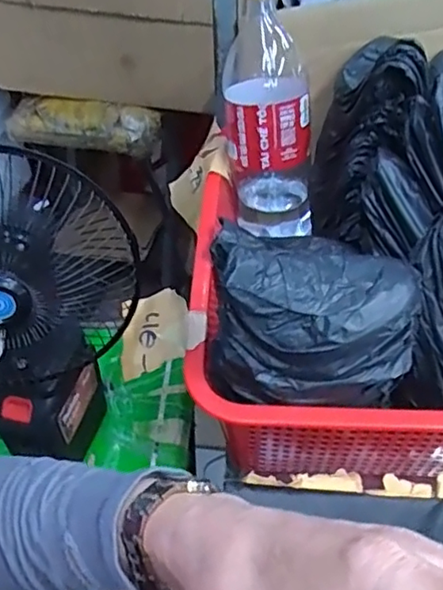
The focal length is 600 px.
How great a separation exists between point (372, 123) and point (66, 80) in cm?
86.9

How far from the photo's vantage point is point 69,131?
4.122 ft

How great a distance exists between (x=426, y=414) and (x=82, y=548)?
296 mm

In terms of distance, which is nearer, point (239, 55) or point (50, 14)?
point (239, 55)

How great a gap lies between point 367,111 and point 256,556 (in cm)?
49.9

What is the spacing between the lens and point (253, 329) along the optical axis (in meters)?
0.418

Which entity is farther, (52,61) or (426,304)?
(52,61)

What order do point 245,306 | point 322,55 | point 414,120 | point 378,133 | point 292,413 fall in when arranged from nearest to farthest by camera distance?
point 245,306 < point 292,413 < point 414,120 < point 378,133 < point 322,55

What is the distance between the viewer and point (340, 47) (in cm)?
72.7

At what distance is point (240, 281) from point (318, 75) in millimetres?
444

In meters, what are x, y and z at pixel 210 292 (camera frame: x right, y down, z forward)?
(-0.010, -0.002, 0.549)

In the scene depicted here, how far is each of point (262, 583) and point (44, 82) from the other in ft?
4.184

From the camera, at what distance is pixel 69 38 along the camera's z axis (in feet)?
3.964

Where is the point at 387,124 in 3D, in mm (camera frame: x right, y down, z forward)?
(160, -165, 587)

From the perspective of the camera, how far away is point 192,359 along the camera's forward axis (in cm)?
49.8

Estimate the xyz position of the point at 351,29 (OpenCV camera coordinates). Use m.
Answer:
(0.154, -0.315, 0.725)

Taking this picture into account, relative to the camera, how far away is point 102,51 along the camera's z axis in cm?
121.4

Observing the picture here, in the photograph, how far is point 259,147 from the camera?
0.667 metres

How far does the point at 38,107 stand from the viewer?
128.9 cm

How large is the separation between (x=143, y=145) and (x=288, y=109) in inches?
25.71

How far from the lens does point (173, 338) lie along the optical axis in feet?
1.782

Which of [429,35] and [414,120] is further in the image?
[429,35]

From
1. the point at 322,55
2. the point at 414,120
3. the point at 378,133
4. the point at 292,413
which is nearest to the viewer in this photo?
the point at 292,413
